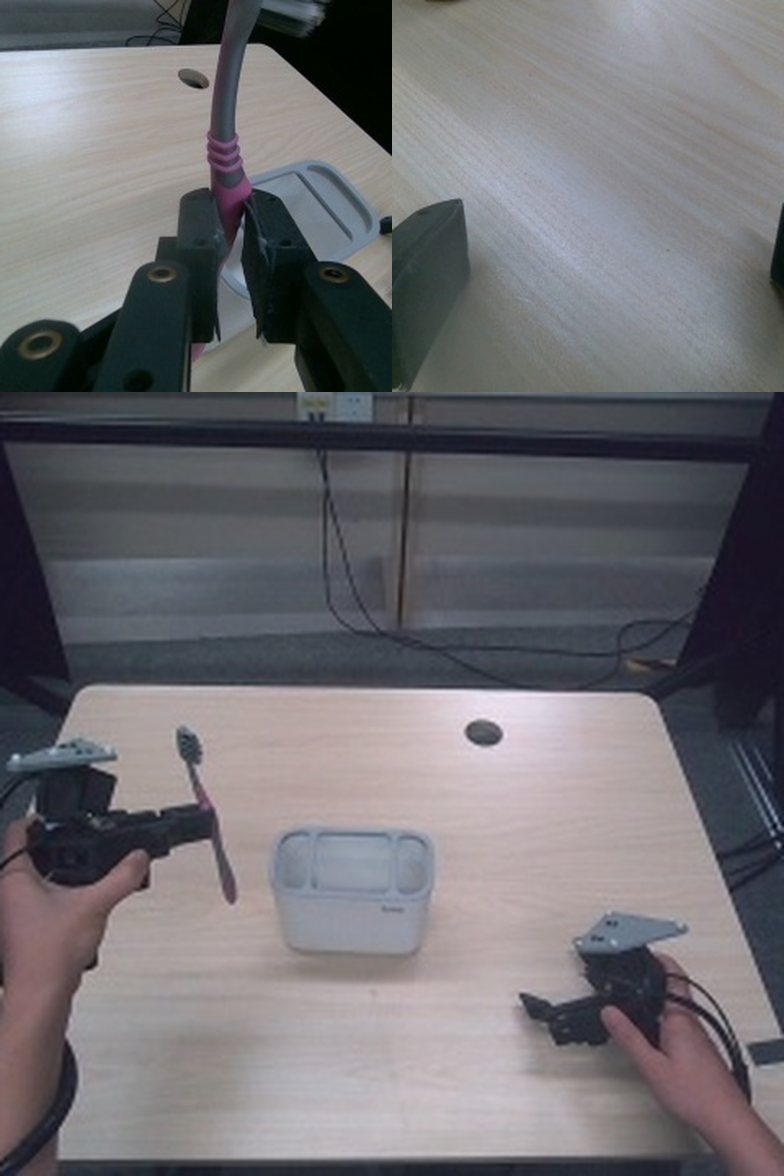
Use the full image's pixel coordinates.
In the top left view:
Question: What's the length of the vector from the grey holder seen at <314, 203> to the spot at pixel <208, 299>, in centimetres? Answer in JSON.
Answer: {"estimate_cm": 20.9}

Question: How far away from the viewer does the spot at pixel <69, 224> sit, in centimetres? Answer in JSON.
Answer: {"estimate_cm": 30.4}

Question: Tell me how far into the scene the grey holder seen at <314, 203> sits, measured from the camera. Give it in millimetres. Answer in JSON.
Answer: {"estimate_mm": 268}

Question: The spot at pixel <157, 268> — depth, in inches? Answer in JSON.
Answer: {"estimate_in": 2.9}

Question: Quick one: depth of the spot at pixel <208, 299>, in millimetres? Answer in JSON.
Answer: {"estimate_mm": 80}

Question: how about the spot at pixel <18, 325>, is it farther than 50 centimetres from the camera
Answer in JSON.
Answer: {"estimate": false}

